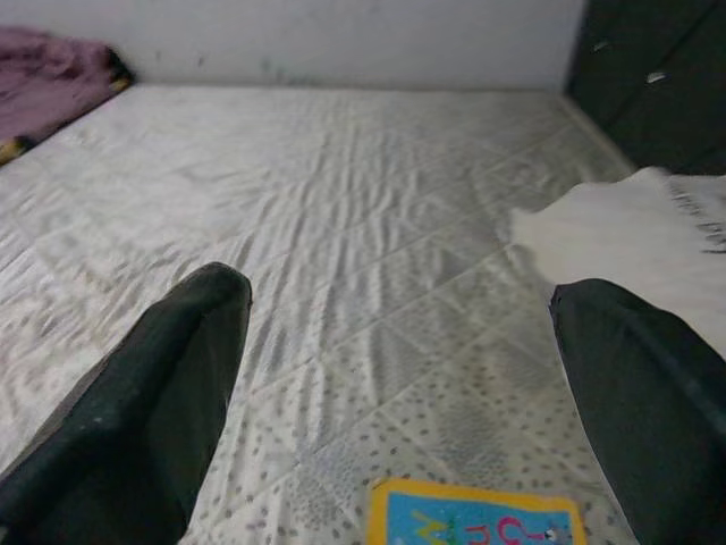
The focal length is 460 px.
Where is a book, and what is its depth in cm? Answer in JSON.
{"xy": [475, 517], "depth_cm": 41.3}
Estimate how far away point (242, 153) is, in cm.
100.3
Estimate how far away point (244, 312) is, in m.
0.097
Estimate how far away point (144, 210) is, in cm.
82.4
